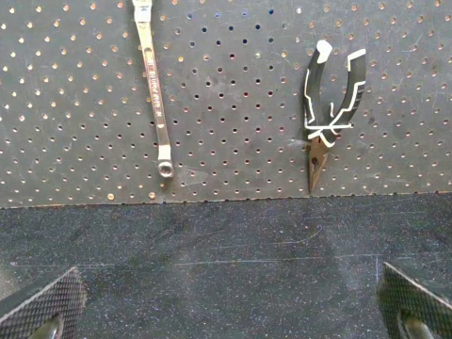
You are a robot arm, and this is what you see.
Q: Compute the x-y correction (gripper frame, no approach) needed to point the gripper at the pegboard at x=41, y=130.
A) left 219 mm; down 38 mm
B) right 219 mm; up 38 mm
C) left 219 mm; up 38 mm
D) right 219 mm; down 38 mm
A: A)
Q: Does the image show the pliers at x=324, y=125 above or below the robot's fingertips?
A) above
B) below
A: A)
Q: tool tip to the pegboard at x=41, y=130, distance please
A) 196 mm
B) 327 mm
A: B)
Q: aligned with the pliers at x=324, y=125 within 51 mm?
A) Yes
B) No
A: B)
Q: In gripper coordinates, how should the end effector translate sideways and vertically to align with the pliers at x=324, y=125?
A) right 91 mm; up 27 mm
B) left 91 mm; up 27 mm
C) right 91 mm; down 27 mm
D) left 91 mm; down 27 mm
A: C)
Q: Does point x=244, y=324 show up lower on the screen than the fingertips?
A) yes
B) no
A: A)
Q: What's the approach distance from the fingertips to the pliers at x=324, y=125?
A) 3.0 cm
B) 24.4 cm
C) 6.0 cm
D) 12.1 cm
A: B)
